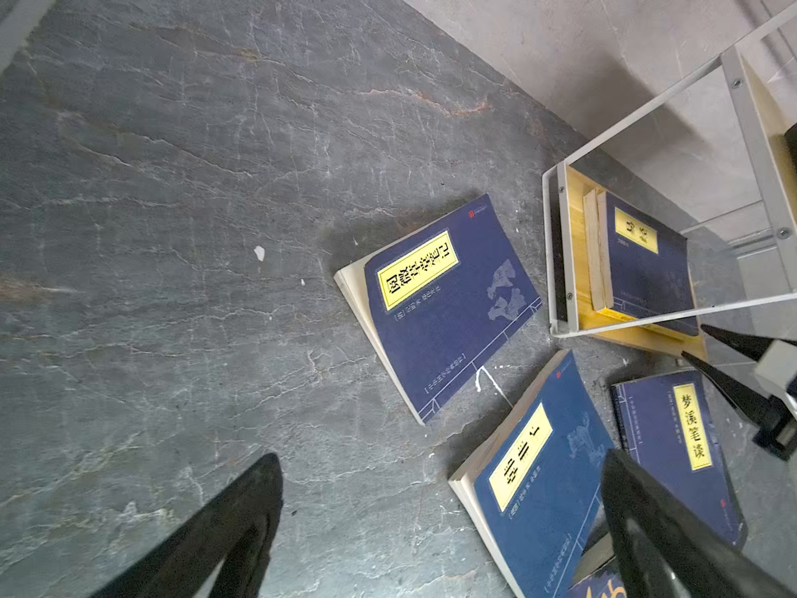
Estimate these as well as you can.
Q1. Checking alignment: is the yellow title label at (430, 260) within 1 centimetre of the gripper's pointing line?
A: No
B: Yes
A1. A: No

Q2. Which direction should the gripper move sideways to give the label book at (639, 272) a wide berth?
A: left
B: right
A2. A: left

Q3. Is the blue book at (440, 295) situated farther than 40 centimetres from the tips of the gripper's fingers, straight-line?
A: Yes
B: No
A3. B: No

